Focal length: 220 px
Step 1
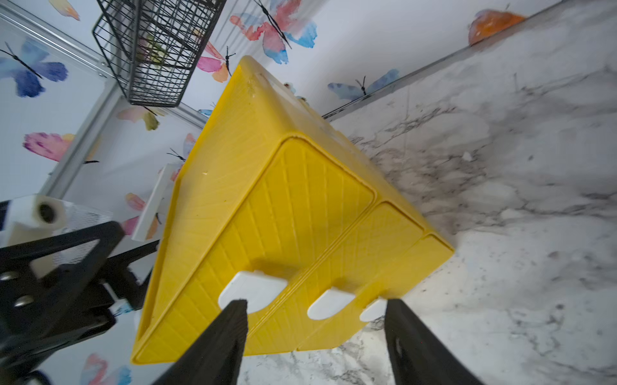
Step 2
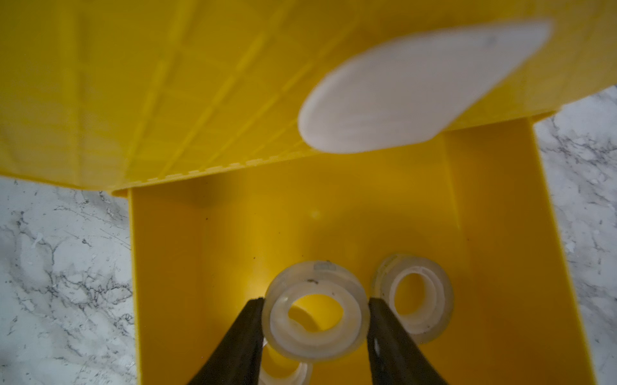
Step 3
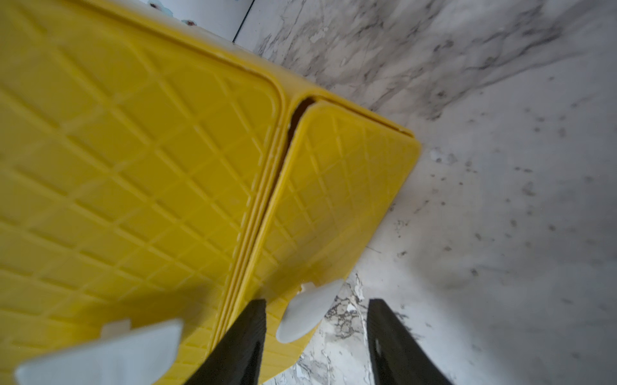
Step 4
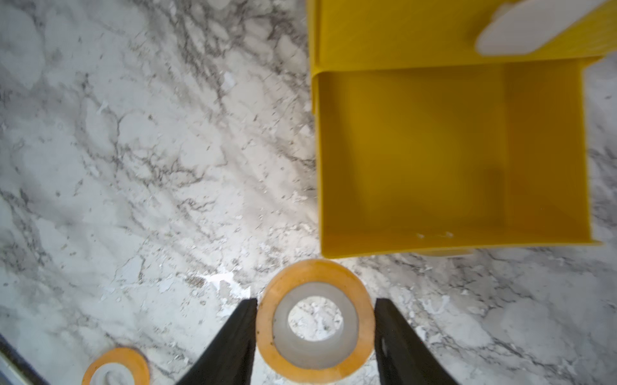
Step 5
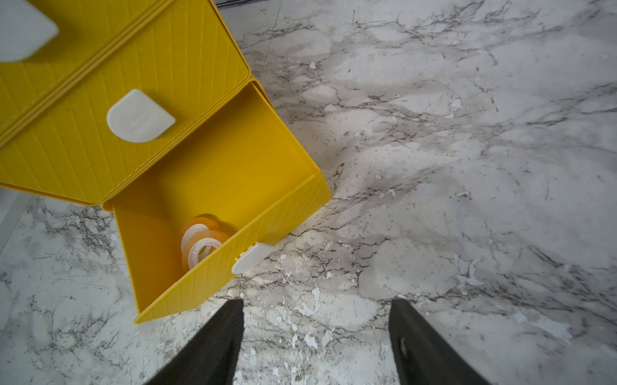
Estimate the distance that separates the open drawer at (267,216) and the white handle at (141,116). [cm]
roughly 11.7 cm
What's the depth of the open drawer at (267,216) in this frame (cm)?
Roughly 17.0 cm.
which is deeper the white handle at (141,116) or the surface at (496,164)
I'd go with the surface at (496,164).
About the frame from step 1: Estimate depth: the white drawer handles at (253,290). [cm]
It's 13.5 cm away.
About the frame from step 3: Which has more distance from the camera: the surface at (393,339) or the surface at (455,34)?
It would be the surface at (455,34).
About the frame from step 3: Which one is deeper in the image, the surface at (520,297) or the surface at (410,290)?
The more distant is the surface at (410,290).
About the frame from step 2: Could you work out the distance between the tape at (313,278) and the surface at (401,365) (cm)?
Estimated: 3.9 cm.
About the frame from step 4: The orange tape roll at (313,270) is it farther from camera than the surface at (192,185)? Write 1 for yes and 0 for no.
0
